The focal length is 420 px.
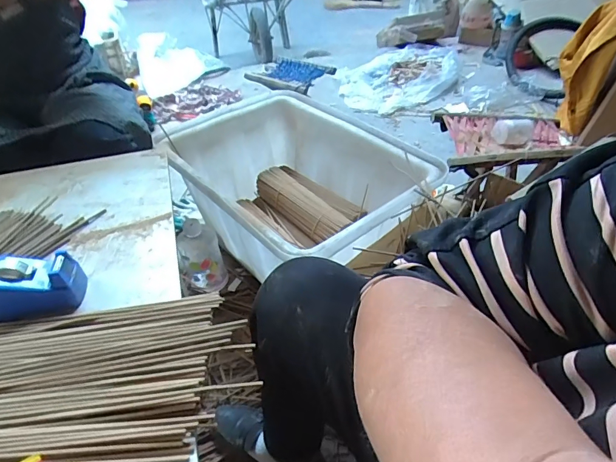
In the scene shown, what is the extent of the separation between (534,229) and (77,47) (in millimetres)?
1065

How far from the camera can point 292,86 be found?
59.70 inches

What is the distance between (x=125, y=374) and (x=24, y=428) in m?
0.087

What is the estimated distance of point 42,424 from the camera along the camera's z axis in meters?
0.362

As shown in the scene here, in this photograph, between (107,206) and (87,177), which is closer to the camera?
(107,206)

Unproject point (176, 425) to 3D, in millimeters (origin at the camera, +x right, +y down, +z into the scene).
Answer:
(-114, 168, 359)

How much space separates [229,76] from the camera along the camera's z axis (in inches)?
78.26

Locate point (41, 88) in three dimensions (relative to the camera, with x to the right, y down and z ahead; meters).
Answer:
(-0.553, -0.295, 0.861)

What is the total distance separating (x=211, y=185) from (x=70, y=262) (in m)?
0.664

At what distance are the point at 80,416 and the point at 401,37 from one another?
2.230 metres

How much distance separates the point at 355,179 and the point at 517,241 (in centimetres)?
91.1

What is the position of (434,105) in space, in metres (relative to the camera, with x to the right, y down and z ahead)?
(0.511, -0.506, 1.675)

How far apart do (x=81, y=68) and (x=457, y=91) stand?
1.402 metres

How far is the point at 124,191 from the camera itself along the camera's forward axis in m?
0.637

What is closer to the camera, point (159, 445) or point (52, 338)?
point (159, 445)

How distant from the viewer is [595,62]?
4.009 ft

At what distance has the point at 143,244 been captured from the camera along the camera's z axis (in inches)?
21.57

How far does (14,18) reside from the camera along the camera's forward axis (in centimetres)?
78.5

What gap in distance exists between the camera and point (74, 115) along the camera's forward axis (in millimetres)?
761

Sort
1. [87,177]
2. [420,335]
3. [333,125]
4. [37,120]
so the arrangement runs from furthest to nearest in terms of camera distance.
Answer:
[333,125]
[37,120]
[87,177]
[420,335]

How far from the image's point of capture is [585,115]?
129.9cm

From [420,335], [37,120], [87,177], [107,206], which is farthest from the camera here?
[37,120]

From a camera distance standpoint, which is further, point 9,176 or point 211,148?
point 211,148
